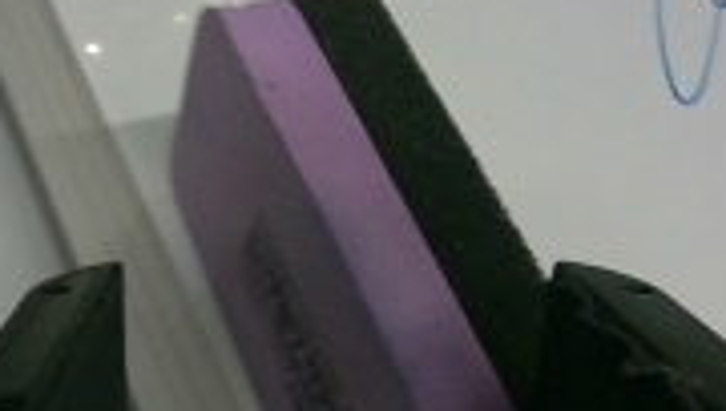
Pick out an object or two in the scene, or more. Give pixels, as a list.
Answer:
- purple whiteboard eraser (369, 404)

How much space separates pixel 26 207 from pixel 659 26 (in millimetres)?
171

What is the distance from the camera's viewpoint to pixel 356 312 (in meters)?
0.109

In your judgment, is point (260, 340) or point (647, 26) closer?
point (260, 340)

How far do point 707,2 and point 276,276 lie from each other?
0.175 m

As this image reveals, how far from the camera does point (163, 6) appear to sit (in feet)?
0.674

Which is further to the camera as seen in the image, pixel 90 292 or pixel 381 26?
pixel 381 26

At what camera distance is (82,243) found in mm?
163

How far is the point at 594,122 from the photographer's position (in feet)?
0.731

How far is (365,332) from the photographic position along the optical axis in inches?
4.30

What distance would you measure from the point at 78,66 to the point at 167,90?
2.0 cm

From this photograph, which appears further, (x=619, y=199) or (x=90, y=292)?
(x=619, y=199)

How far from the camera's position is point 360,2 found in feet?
0.460

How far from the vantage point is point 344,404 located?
12.8 cm

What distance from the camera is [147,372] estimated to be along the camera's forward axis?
0.152 m

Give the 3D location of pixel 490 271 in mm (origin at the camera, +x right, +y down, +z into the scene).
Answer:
(15, 8, 109)

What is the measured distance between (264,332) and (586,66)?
0.410 feet

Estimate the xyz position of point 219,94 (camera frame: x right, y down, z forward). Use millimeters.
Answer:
(-23, -17, 141)
